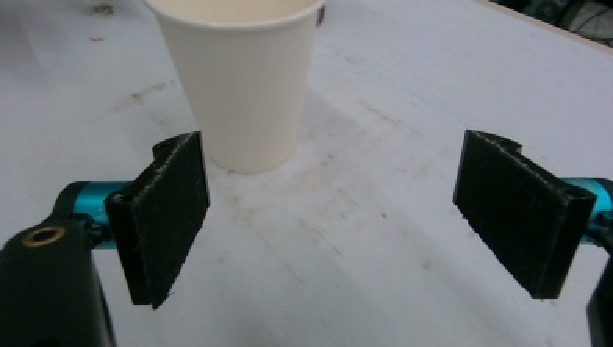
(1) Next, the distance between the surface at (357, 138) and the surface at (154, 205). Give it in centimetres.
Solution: 15.6 centimetres
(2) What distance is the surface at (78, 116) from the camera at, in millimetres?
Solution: The camera is 212 millimetres from the surface at (78, 116).
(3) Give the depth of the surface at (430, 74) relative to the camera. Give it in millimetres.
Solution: Approximately 269 millimetres.
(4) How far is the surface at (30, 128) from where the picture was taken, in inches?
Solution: That's 7.9 inches.
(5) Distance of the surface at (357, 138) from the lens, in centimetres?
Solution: Depth: 21.4 centimetres.
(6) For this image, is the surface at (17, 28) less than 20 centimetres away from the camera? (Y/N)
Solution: N
